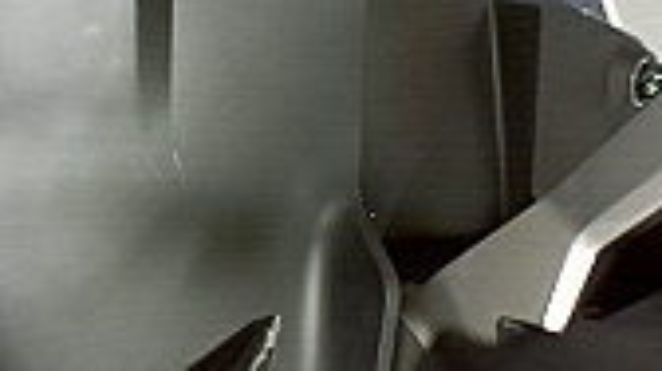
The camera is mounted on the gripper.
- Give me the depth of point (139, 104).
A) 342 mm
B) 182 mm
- B)
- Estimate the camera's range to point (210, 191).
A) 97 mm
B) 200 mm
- B)
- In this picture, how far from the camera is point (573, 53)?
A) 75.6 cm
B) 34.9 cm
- B)
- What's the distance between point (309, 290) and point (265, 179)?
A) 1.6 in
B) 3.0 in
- B)
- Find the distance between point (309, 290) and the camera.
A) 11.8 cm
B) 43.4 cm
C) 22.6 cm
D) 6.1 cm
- C)
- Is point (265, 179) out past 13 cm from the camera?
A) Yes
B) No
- A)
